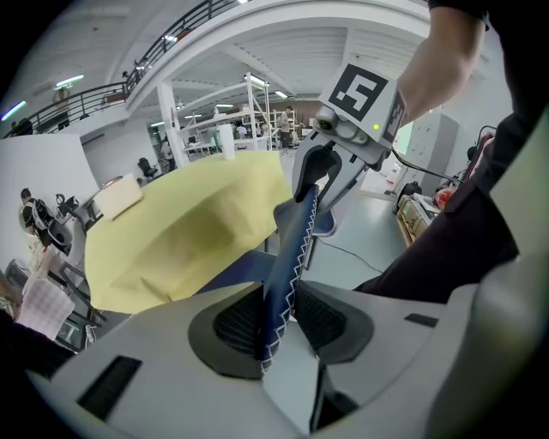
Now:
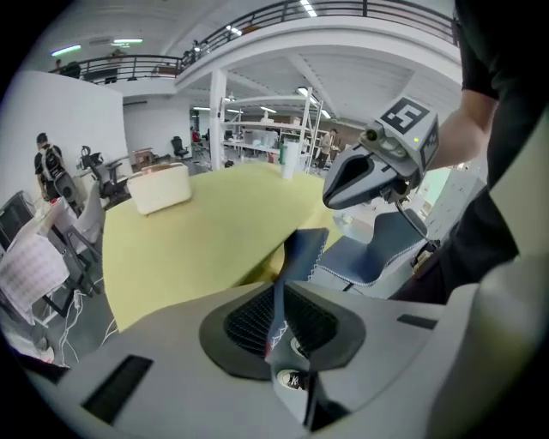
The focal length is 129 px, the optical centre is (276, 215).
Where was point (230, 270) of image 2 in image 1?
[157, 230]
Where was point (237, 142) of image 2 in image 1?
[197, 145]
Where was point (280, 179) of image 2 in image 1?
[223, 162]
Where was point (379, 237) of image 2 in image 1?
hidden
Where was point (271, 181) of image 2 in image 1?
[214, 165]
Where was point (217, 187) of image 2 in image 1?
[166, 184]
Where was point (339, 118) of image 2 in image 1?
[296, 95]
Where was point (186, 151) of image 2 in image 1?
[155, 169]
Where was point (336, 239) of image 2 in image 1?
hidden
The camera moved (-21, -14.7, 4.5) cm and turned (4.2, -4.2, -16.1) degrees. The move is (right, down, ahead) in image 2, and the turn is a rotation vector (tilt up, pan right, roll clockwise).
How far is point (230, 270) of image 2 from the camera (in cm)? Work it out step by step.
Same point in image 1: (157, 230)
Lens distortion: too large to triangulate
Depth ≈ 26.1 cm
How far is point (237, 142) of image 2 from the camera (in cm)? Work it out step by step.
Same point in image 1: (197, 145)
Lens distortion: too large to triangulate
Depth ≈ 247.3 cm
